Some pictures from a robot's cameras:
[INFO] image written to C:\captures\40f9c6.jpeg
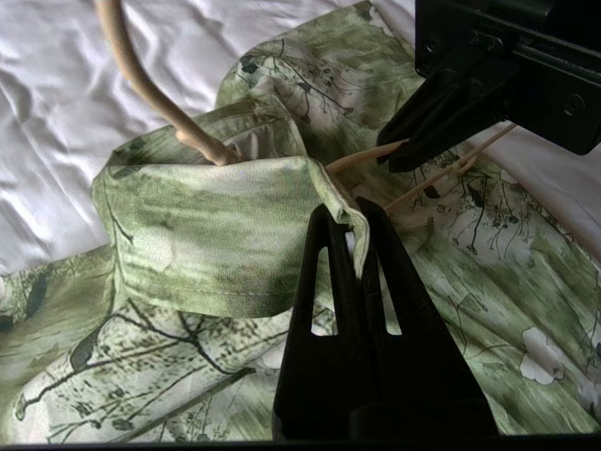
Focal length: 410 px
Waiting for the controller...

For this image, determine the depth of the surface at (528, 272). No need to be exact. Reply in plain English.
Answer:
Somewhere near 345 millimetres.
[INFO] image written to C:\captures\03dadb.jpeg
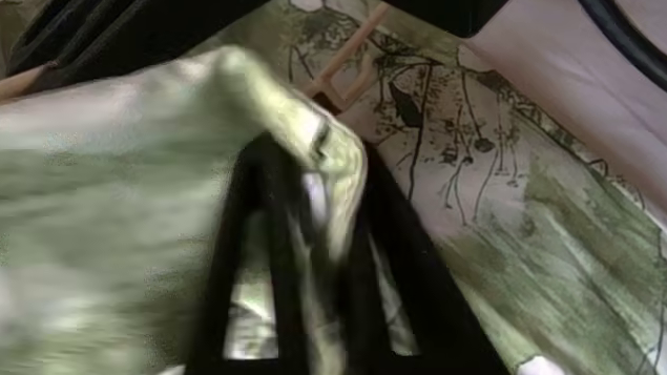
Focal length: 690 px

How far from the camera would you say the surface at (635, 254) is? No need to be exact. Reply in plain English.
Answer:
I'd say 317 millimetres.
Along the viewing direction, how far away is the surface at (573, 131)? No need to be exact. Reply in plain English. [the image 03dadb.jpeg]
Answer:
Roughly 335 millimetres.
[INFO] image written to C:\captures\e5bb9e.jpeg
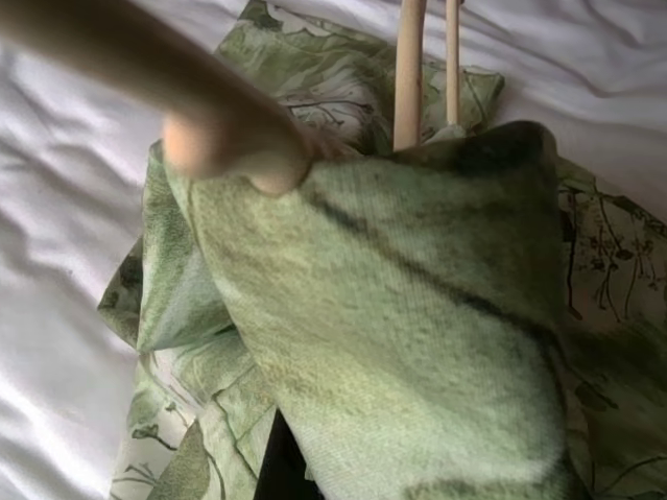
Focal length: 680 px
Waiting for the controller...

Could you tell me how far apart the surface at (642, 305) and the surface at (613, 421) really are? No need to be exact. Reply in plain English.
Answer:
Best guess: 69 millimetres.
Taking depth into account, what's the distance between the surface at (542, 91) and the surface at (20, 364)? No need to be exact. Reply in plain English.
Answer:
Somewhere around 337 millimetres.
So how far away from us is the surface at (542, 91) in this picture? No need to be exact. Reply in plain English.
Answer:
429 millimetres, roughly.
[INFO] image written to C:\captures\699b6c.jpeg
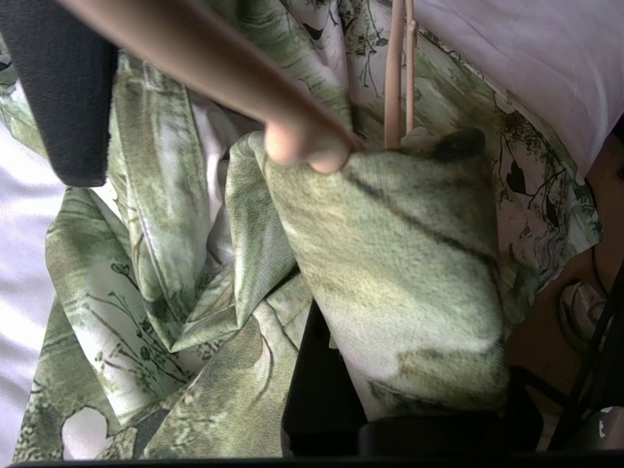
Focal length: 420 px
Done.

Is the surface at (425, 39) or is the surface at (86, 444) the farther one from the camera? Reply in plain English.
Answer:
The surface at (425, 39) is the farther one.
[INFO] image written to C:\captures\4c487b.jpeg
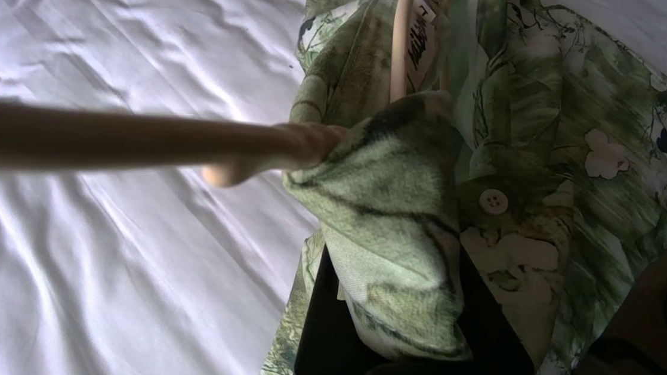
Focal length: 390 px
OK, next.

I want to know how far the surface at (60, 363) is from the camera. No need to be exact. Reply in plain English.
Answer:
That's 263 millimetres.
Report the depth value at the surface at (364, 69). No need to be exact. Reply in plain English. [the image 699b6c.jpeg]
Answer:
Looks like 283 millimetres.
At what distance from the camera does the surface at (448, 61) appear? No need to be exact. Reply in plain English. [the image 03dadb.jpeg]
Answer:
About 333 millimetres.
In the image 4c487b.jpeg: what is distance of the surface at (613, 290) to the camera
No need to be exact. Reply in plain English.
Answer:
Around 298 millimetres.
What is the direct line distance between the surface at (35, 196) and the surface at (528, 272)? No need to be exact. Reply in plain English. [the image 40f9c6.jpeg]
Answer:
That's roughly 430 millimetres.
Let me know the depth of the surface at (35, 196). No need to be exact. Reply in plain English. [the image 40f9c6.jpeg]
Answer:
Around 347 millimetres.
